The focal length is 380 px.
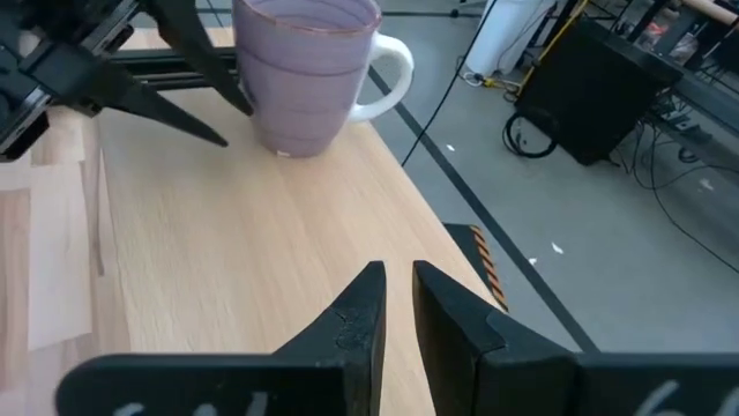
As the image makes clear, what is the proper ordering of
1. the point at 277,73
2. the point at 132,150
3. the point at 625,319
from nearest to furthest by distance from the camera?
the point at 277,73
the point at 132,150
the point at 625,319

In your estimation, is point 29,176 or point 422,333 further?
point 29,176

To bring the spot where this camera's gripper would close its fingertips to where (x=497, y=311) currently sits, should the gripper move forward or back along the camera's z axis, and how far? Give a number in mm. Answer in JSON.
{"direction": "back", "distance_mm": 35}

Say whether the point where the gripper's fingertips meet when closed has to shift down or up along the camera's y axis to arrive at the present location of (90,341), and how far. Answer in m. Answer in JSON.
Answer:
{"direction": "down", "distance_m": 0.087}

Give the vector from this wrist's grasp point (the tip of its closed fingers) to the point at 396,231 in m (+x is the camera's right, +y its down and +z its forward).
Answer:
(0.009, -0.004, 0.142)

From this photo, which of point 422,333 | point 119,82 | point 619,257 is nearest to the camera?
point 422,333

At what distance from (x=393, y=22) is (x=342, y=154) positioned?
9.295 ft

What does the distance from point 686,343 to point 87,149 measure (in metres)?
1.979

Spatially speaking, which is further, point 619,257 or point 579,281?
point 619,257

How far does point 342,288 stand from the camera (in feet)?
0.705

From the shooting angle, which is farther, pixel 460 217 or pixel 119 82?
pixel 460 217

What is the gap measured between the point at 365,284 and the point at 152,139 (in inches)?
9.19

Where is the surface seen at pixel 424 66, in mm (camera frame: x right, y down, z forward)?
(372, -936, 2439)

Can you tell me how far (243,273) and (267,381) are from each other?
18.2 centimetres

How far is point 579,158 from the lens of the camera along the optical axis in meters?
2.107

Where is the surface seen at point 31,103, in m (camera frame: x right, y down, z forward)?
(-0.158, -0.050, 0.175)

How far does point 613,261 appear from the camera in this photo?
5.470 ft

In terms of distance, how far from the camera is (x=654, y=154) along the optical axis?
7.698 ft

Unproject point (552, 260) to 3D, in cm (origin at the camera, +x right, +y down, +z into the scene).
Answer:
(79.2, 21.7, 159.4)

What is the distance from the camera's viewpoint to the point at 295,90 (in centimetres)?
22.5

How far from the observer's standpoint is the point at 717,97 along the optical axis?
5.786ft

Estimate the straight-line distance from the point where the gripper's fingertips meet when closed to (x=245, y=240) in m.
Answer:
0.138

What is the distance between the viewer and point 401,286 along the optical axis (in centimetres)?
22.4

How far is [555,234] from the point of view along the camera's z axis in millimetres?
1702

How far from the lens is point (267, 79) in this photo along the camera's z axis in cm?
22.4

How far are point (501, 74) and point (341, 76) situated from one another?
8.660ft

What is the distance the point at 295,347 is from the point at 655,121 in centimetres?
261.5
